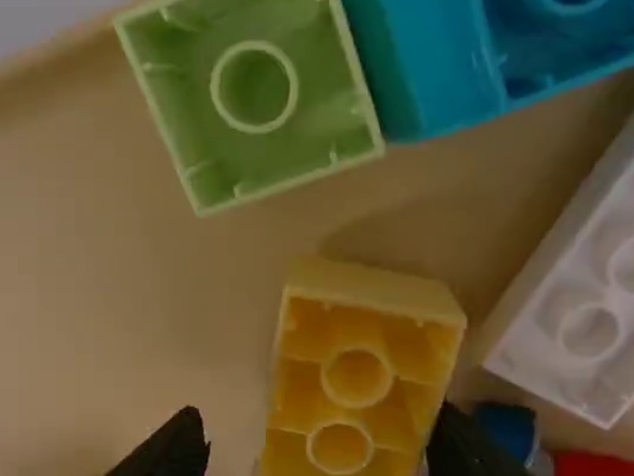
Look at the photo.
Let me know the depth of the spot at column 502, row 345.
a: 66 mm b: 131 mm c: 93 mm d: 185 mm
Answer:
c
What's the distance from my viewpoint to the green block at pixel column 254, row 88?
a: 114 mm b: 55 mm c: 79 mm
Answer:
c
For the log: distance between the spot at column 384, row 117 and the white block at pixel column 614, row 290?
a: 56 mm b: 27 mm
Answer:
a
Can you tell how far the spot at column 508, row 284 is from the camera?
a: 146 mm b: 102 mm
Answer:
b
